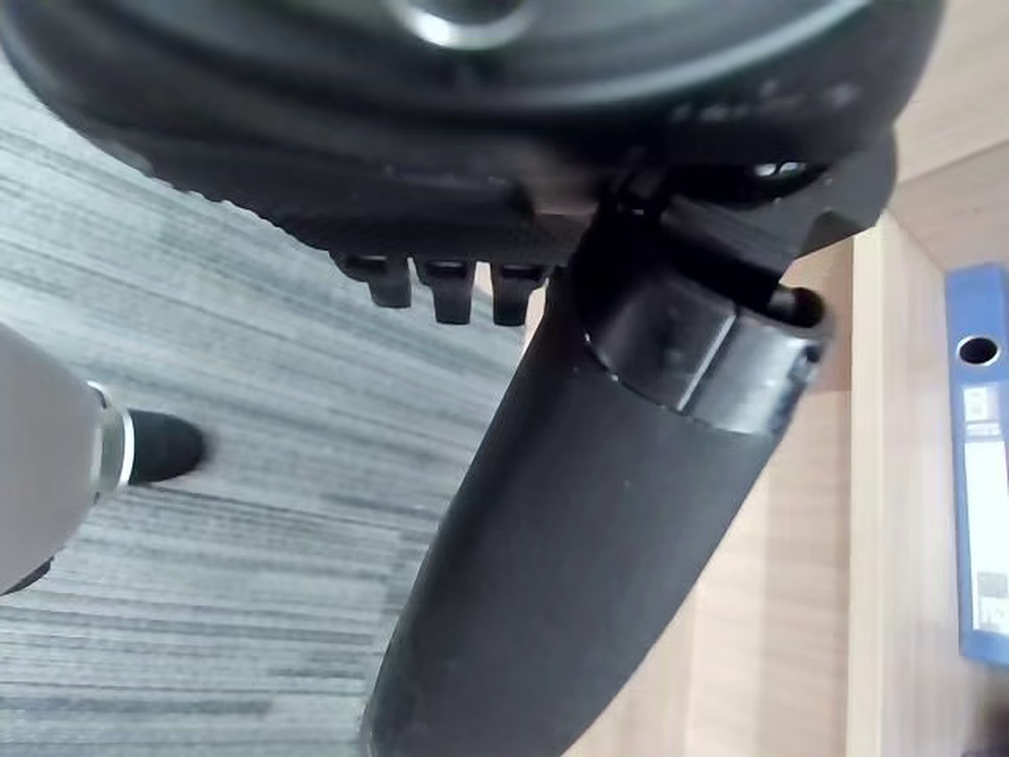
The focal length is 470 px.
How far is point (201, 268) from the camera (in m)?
0.503
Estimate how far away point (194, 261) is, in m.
0.501
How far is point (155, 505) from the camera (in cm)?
46.1
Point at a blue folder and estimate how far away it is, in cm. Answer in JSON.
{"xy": [975, 290], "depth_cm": 37.6}
